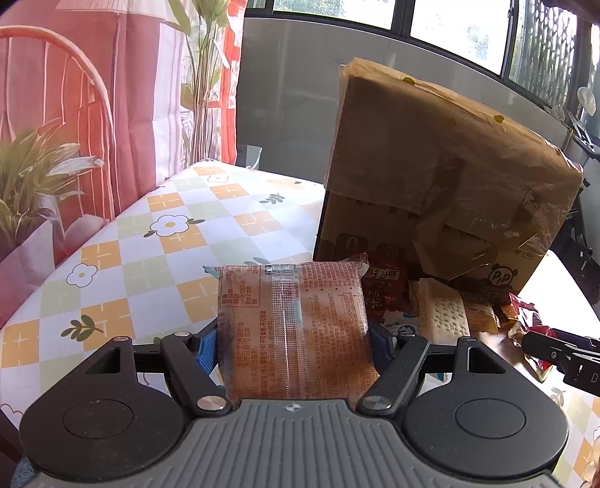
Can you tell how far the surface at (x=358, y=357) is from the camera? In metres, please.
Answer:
About 0.119 m from the camera.
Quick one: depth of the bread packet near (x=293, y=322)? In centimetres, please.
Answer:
Roughly 12.6 cm from the viewpoint.
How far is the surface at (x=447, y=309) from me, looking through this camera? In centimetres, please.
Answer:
Estimated at 22.9 cm.
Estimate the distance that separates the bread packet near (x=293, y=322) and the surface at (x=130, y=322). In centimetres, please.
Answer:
My estimate is 18.7 cm.
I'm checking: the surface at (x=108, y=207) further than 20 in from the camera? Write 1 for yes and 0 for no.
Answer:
0
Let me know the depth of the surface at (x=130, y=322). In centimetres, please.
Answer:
Approximately 22.8 cm.
